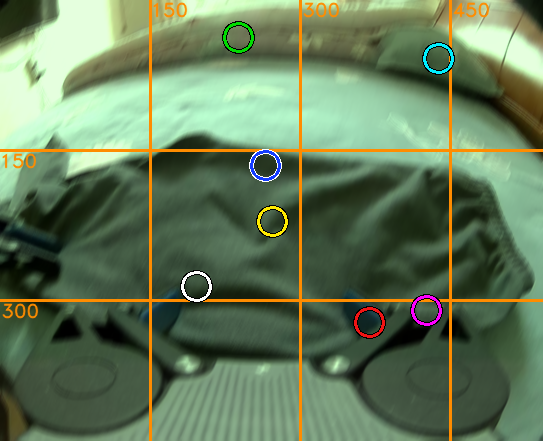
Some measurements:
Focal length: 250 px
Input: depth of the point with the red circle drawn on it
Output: 101 mm
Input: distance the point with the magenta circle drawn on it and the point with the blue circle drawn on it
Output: 176 mm
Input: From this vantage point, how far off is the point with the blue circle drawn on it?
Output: 225 mm
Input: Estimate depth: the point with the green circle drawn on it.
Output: 714 mm
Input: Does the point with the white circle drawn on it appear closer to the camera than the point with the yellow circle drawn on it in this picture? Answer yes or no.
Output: Yes
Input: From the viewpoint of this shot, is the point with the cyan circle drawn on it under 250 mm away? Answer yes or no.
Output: No
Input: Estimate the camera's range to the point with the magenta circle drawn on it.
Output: 126 mm
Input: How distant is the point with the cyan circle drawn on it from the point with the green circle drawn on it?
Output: 682 mm
